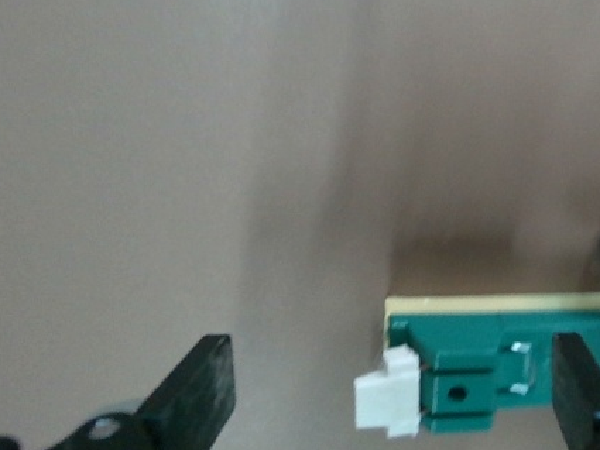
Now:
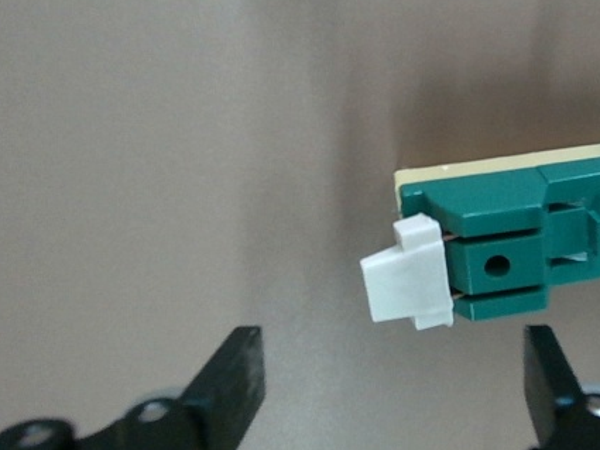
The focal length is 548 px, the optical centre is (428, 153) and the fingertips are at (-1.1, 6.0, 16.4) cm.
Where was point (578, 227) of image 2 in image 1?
[522, 365]
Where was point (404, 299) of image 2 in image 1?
[382, 412]
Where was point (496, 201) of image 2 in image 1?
[462, 342]
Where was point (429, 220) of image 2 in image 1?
[411, 353]
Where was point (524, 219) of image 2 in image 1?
[482, 361]
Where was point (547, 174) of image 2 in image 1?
[503, 321]
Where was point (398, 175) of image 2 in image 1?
[389, 302]
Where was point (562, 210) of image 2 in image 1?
[512, 351]
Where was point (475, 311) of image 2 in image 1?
[435, 426]
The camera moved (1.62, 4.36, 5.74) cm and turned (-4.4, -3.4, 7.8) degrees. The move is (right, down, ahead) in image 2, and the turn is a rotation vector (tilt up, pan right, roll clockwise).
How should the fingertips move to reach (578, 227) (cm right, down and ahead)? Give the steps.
In image 1: (522, 365)
Lens distortion: small
Corrected for the turn = (522, 365) rotated by (4.4, 3.4, -7.8) degrees = (578, 304)
Disparity in y = 304 - 227 = 77 px
Pixels from centre = 304 - 153 = 151 px
Depth = (focal length · move down - pixels from centre · move ahead) / disparity = (548 · 4.36 - 151 · 5.74) / 77 = (2389.28 - 866.74) / 77 = 1522.54 / 77 = 19.8 cm
Right of the camera = (x - centre x) · depth / focal length = (578 - 428) · 19.8 / 548 = 5.4 cm
Down from the camera = (y - centre y) · depth / focal length = (227 - 153) · 19.8 / 548 = 2.7 cm
From the fingertips = (right, down, depth) - fingertips = (5.4, 2.7, 19.8) - (-1.1, 6.0, 16.4) = (6.5, -3.3, 3.4) cm
Between the fingers? no
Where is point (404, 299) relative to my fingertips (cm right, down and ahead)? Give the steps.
In image 1: (382, 412)
Lens distortion: small
Corrected for the turn = (382, 412) rotated by (4.4, 3.4, -7.8) degrees = (447, 364)
Disparity in y = 364 - 299 = 65 px
Pixels from centre = 364 - 153 = 211 px
Depth = (focal length · move down - pixels from centre · move ahead) / disparity = (548 · 4.36 - 211 · 5.74) / 65 = (2389.28 - 1211.14) / 65 = 1178.14 / 65 = 18.1 cm
Right of the camera = (x - centre x) · depth / focal length = (404 - 428) · 18.1 / 548 = -0.8 cm
Down from the camera = (y - centre y) · depth / focal length = (299 - 153) · 18.1 / 548 = 4.8 cm
From the fingertips = (right, down, depth) - fingertips = (-0.8, 4.8, 18.1) - (-1.1, 6.0, 16.4) = (0.3, -1.2, 1.7) cm
Between the fingers? no
